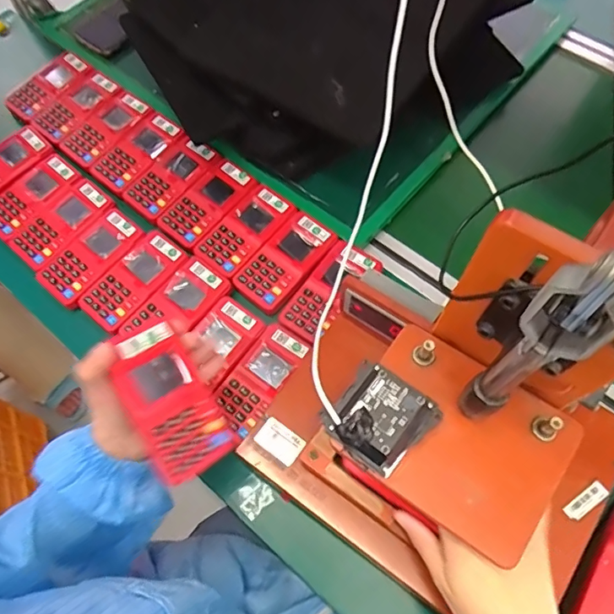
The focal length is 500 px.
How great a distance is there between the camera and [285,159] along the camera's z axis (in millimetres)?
575

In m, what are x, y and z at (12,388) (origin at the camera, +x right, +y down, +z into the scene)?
(-0.761, 0.210, 1.253)

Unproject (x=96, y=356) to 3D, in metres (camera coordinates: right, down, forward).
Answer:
(-0.150, 0.036, 0.348)

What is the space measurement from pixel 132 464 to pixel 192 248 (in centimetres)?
25.7

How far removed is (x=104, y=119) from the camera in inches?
25.13

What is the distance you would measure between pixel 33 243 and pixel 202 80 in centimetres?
26.8

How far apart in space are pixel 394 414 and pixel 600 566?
0.27 m

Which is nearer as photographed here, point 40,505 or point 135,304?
point 40,505

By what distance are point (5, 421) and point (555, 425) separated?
3.134 feet

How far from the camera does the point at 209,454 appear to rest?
1.264ft

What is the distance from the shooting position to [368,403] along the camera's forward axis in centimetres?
31.5

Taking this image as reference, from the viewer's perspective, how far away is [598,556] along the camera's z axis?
42.2 centimetres

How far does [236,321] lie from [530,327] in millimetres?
343

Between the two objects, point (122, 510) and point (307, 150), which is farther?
point (307, 150)

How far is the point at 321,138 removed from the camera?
0.56 metres

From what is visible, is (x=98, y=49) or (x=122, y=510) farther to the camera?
(x=98, y=49)

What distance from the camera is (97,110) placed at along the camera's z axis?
0.64 meters

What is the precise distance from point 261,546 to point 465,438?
1.157ft

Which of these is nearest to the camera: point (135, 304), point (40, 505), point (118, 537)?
point (40, 505)

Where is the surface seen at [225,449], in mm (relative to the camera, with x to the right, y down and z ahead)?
(-66, 114, 391)

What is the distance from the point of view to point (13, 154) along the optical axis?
24.53 inches

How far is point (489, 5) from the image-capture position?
1.989 feet

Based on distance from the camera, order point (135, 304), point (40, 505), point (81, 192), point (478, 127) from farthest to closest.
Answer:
point (478, 127)
point (81, 192)
point (135, 304)
point (40, 505)
